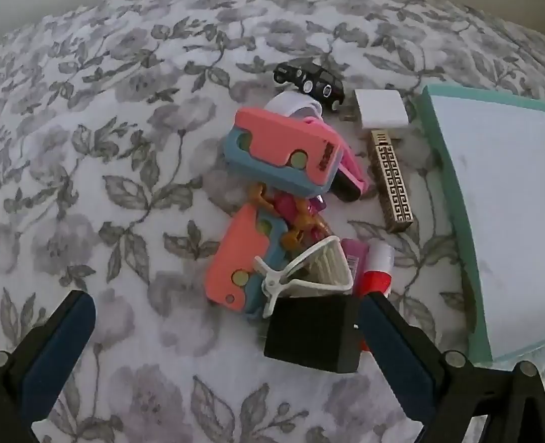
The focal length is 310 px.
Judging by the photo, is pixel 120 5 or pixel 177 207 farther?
pixel 120 5

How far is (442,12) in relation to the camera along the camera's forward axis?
34.3 cm

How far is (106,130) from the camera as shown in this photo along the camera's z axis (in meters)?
0.263

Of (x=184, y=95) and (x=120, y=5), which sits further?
(x=120, y=5)

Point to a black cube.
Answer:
(311,333)

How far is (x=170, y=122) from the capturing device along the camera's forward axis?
262 millimetres

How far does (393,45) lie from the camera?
0.996 ft

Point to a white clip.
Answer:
[306, 271]

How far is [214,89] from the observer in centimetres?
27.5

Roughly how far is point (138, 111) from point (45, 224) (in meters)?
0.143

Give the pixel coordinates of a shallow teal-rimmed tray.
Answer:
[445,151]

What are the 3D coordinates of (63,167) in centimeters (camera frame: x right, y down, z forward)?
(-20.3, -5.2, 25.0)

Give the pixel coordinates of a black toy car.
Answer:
(309, 83)

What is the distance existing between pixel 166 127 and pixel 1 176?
0.695ft

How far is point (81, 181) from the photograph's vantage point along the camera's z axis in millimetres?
245

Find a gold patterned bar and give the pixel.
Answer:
[390, 181]

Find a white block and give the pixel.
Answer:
(381, 107)

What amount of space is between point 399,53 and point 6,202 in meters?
0.467

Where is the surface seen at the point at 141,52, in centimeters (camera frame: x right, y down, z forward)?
(-15.2, -20.3, 30.6)

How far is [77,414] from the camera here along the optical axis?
16.9 centimetres

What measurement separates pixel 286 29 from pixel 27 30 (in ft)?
1.667

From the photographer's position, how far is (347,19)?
31.9 centimetres

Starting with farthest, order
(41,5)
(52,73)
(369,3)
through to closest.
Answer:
(41,5) → (369,3) → (52,73)
